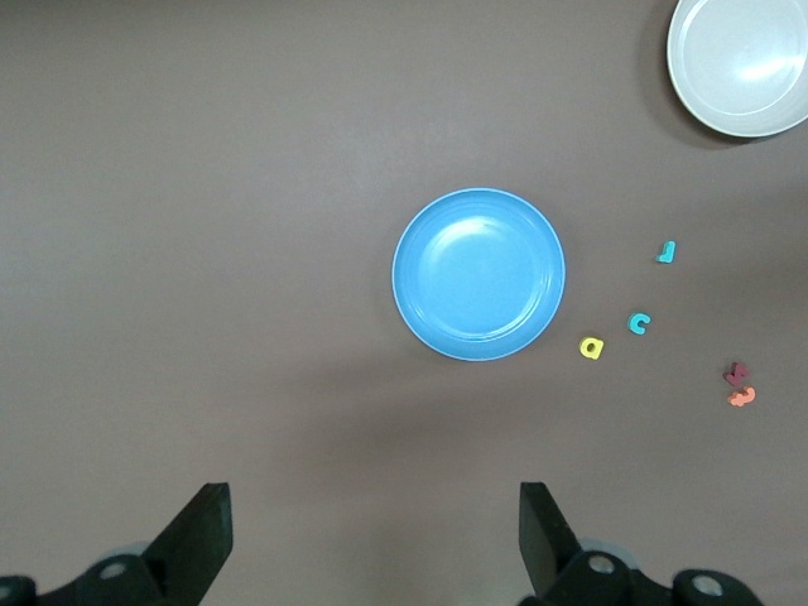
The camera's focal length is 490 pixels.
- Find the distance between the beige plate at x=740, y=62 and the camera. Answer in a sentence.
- The distance from the camera to the beige plate at x=740, y=62 is 54.1 cm.
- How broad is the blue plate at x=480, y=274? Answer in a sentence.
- The span of the blue plate at x=480, y=274 from edge to edge is 19.8 cm.
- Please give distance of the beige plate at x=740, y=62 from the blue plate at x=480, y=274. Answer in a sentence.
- Measured point to point, the beige plate at x=740, y=62 and the blue plate at x=480, y=274 are 37.1 cm apart.
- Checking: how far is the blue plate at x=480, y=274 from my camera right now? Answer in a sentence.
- By my estimate, the blue plate at x=480, y=274 is 57.4 cm from the camera.
